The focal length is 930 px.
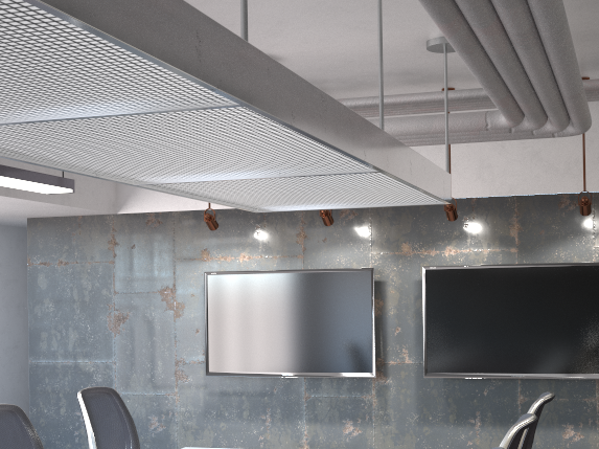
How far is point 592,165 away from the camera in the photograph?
7.58 m

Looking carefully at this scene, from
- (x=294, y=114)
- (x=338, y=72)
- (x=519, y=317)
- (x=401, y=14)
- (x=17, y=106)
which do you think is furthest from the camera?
(x=519, y=317)

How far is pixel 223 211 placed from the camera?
8713 millimetres

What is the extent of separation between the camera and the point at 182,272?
347 inches

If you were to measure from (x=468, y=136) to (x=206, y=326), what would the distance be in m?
3.29

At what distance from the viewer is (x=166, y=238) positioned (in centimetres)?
890

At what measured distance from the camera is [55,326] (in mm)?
9250

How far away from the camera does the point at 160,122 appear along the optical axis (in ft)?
10.9

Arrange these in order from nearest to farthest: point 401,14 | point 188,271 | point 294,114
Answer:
1. point 294,114
2. point 401,14
3. point 188,271

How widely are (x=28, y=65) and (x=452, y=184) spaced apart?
5.81 metres

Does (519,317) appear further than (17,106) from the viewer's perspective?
Yes

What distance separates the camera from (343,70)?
685 centimetres

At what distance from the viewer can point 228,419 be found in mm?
8554

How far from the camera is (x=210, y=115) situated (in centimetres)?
320

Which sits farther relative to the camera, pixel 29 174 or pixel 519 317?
pixel 519 317

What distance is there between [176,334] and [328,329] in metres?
1.56

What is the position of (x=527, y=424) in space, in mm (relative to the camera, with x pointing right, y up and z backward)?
(960, -841, -3808)

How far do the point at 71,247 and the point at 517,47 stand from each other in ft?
19.9

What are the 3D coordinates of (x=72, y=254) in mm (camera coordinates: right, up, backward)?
(-2197, -303, -9238)

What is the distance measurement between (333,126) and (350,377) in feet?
15.3

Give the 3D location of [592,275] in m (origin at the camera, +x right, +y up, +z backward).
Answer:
(2.39, -0.41, -7.39)

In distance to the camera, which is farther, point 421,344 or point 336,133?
point 421,344

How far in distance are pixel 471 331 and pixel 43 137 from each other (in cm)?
490
